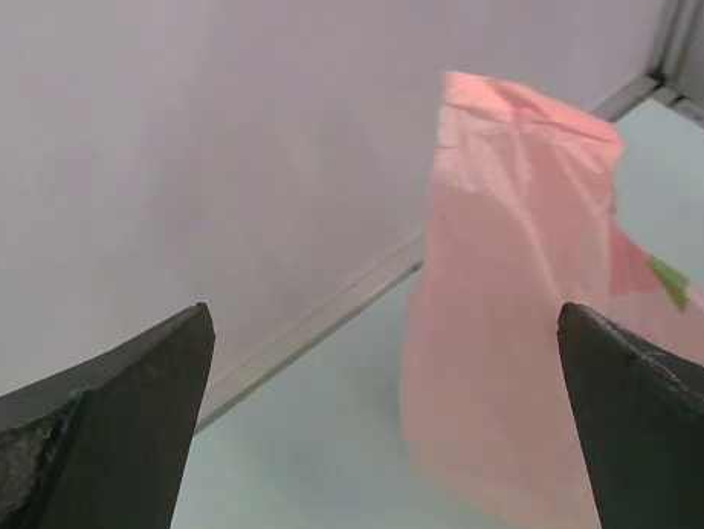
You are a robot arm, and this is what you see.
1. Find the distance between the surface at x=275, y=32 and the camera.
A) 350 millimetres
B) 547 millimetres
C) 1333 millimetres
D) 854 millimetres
A) 350 millimetres
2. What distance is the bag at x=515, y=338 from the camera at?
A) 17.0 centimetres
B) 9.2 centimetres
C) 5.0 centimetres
A) 17.0 centimetres
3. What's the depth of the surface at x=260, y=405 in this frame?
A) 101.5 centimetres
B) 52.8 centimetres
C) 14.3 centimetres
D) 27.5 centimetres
B) 52.8 centimetres
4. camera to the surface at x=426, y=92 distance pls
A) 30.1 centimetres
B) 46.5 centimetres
B) 46.5 centimetres
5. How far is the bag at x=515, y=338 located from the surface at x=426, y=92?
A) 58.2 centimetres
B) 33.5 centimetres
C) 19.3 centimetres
B) 33.5 centimetres
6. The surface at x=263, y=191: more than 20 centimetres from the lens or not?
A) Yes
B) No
A) Yes
